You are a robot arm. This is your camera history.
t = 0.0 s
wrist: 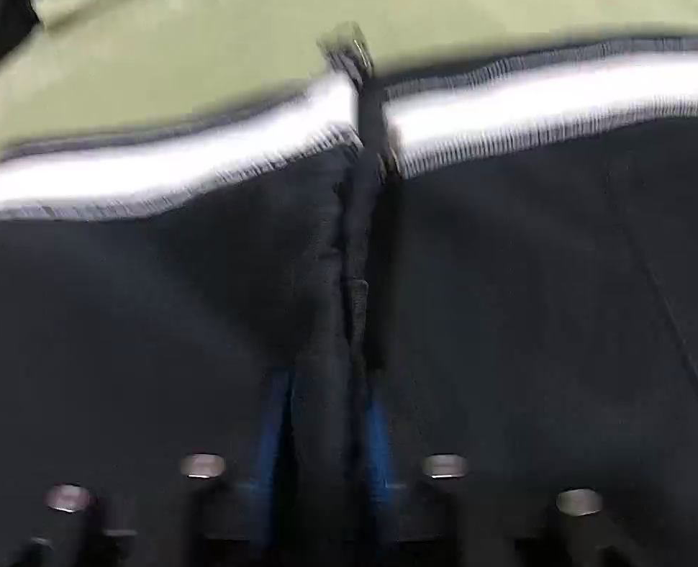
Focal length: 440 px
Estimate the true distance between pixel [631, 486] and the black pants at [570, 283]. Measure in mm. 70
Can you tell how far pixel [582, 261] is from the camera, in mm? 139
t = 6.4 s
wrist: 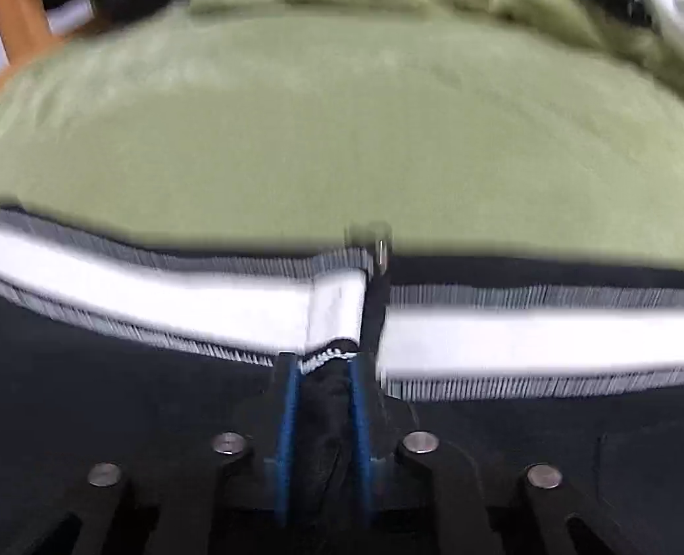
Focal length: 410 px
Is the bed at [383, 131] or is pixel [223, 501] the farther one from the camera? bed at [383, 131]
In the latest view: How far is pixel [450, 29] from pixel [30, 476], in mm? 595
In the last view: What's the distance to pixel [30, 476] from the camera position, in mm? 117
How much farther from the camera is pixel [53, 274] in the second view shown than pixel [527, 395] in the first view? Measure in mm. 50
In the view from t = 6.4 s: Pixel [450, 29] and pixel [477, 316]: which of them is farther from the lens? pixel [450, 29]
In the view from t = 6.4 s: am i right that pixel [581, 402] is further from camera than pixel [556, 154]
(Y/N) N.
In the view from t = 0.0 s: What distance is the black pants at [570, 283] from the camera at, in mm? 136
